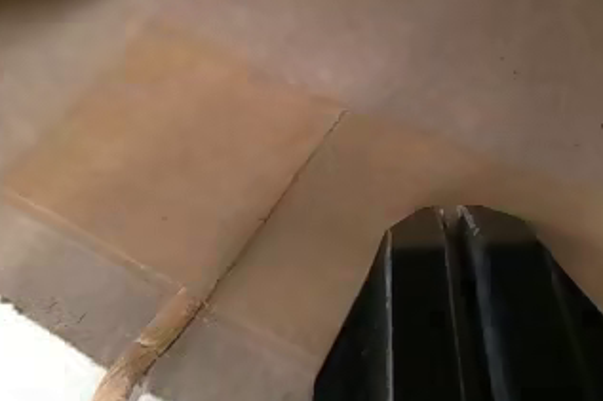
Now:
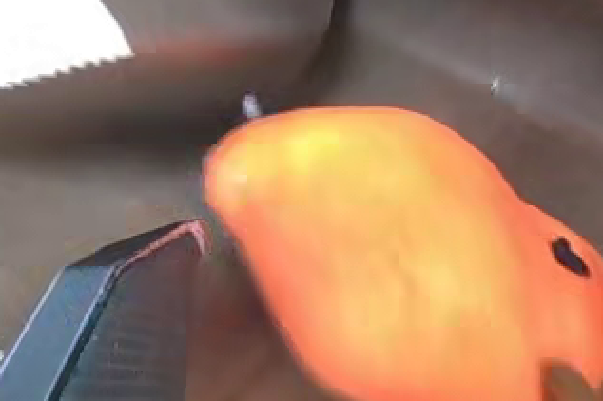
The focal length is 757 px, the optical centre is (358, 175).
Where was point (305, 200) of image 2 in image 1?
out of view
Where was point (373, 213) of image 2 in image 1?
out of view
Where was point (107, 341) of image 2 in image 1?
on the gripper
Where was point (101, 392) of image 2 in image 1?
on the gripper
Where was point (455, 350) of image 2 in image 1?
out of view
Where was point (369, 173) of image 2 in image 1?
out of view
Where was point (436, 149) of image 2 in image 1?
out of view
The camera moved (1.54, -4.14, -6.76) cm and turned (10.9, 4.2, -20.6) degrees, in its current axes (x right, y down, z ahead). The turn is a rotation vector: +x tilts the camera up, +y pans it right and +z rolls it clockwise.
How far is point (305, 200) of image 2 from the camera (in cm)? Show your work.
In image 1: out of view, so can't triangulate
Depth ≈ 11.7 cm
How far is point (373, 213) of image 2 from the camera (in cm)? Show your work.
In image 1: out of view, so can't triangulate
Depth ≈ 11.7 cm
